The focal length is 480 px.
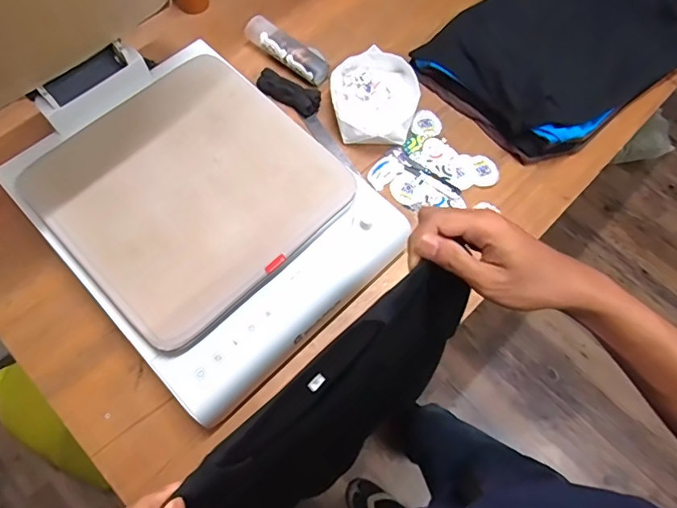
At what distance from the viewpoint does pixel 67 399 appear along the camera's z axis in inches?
27.47

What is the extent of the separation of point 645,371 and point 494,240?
6.40 inches

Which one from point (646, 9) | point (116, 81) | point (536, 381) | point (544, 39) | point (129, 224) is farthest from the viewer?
point (536, 381)

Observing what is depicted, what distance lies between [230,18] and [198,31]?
0.07 metres

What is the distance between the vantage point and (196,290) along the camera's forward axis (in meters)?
0.69

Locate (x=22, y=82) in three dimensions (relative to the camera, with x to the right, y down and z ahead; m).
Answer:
(-0.488, -0.265, 0.744)

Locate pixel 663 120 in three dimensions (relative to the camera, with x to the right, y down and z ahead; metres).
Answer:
(1.184, -0.485, 1.751)

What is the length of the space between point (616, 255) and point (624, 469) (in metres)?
0.69

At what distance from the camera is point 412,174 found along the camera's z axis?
2.830 ft

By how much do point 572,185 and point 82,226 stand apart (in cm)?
82.2

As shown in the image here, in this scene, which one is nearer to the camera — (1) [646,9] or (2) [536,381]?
(1) [646,9]

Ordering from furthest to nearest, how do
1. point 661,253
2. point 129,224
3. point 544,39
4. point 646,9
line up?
point 661,253
point 544,39
point 646,9
point 129,224

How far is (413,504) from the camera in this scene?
1329 mm

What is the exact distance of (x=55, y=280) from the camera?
777 millimetres

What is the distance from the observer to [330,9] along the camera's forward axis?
1.01 metres

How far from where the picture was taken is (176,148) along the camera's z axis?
30.24 inches

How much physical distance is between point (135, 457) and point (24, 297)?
0.32 meters

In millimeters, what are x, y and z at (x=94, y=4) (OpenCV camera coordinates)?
(-378, -387, 746)

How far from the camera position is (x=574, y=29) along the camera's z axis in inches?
41.71

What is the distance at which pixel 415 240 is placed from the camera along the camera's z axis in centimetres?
38.1

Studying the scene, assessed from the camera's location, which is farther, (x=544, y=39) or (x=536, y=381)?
(x=536, y=381)

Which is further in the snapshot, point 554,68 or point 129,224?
point 554,68

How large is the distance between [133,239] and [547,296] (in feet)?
1.89
